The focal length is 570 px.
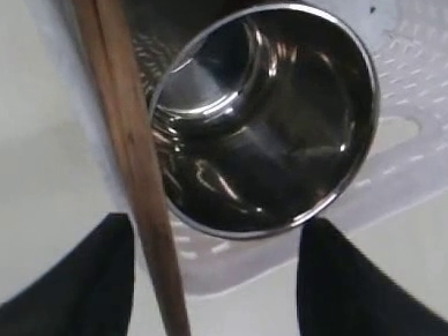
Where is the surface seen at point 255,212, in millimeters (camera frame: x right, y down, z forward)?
(9, 13, 167)

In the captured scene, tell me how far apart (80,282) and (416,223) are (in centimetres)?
23.7

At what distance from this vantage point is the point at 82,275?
0.090 meters

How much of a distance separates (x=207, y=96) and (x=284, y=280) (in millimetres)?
112

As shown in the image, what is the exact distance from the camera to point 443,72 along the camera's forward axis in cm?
22.2

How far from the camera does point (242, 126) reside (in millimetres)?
203

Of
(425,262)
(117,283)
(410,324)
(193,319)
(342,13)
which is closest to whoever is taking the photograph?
(410,324)

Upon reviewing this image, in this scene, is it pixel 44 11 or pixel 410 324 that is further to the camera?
pixel 44 11

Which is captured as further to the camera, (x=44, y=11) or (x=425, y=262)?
(x=425, y=262)

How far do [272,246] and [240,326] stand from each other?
0.399 ft

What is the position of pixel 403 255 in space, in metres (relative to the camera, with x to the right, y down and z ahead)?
(0.091, 0.044, 0.299)

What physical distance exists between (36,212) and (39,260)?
0.070 feet

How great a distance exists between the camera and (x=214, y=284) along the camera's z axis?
6.37 inches

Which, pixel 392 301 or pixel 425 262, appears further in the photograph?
pixel 425 262

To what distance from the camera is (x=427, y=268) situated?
0.308m

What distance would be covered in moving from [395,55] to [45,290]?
7.65 inches

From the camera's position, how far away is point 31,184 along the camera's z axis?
0.718 feet

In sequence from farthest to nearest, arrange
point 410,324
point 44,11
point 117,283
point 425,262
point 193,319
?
1. point 425,262
2. point 193,319
3. point 44,11
4. point 117,283
5. point 410,324

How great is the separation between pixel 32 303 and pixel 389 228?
0.234 metres

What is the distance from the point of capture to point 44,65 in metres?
0.202

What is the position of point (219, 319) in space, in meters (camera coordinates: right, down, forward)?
(-0.002, 0.070, 0.275)

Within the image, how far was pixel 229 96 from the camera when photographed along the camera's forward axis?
21.0 centimetres

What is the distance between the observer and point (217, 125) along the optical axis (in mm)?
207
